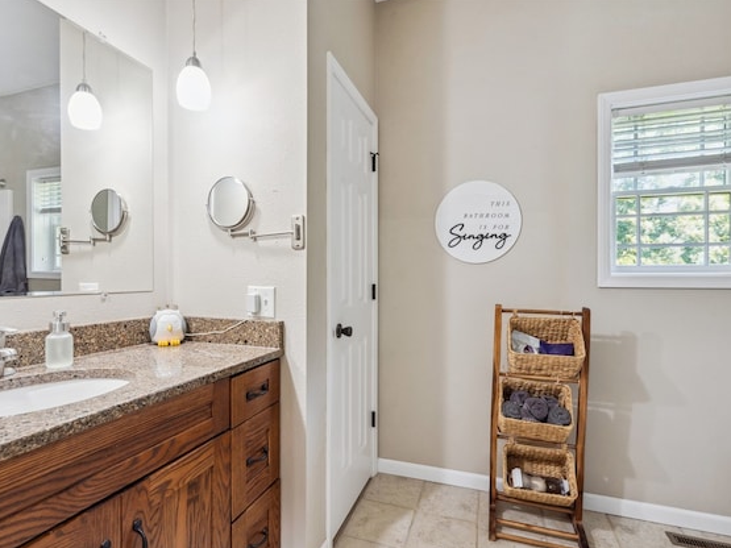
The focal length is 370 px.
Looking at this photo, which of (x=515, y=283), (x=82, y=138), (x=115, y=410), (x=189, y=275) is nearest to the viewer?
(x=115, y=410)

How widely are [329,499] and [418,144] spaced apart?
189 centimetres

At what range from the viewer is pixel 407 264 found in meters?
2.19

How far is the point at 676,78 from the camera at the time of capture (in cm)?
178

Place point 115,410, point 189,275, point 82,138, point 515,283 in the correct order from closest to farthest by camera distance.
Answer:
point 115,410
point 82,138
point 189,275
point 515,283

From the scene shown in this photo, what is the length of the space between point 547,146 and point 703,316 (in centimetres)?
110

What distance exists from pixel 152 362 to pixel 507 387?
1.61 metres

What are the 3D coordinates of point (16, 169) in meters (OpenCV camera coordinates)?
(-1.10, -0.33, 1.13)

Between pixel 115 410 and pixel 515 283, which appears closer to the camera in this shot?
pixel 115 410

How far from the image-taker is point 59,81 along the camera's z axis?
1246 millimetres

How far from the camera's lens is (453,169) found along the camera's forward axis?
82.7 inches

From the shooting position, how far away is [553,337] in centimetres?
181

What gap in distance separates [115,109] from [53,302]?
777 mm

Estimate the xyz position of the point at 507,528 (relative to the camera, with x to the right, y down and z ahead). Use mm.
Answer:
(680, 1223, 1769)

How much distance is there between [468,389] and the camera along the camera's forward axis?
209 cm

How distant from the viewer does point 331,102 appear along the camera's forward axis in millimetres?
1562

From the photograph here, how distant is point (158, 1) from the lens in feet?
5.18

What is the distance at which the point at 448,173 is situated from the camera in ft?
6.92

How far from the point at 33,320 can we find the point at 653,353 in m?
2.57

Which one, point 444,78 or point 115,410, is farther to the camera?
point 444,78

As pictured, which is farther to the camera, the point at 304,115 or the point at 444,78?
the point at 444,78

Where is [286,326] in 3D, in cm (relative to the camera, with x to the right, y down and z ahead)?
(-31, 20, 140)

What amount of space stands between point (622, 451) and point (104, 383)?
2281 millimetres
